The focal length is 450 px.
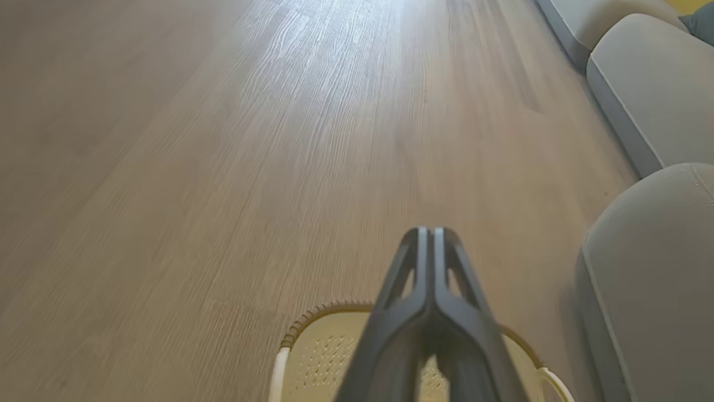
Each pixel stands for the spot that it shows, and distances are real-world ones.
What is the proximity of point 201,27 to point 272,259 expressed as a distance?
0.629 m

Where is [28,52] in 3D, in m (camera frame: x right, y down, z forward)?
(-0.537, -0.247, 0.818)

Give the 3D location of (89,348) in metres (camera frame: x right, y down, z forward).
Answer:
(-0.279, 0.155, 0.525)

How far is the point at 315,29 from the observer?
1200mm

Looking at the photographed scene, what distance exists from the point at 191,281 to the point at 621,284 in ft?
1.955

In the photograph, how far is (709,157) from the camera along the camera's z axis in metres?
0.937

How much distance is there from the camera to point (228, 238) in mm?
667

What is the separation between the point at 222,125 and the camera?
829mm

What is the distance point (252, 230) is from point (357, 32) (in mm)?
800

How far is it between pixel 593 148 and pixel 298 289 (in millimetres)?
1055

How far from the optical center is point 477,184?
3.100 feet

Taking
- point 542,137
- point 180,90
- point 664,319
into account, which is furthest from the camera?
point 542,137

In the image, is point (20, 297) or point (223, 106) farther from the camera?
point (223, 106)

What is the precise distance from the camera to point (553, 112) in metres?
1.345

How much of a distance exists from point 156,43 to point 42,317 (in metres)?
0.597

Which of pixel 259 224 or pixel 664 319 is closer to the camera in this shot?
pixel 664 319

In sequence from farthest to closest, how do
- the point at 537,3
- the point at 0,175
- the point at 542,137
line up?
1. the point at 537,3
2. the point at 542,137
3. the point at 0,175

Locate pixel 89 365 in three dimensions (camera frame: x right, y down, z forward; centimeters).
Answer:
(-27.2, 16.9, 51.2)

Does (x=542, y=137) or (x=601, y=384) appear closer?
(x=601, y=384)

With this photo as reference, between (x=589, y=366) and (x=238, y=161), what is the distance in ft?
2.231

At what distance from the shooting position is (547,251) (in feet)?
2.829

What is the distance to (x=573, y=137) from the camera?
1.269m

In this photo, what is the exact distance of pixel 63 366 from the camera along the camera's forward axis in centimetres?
50.6
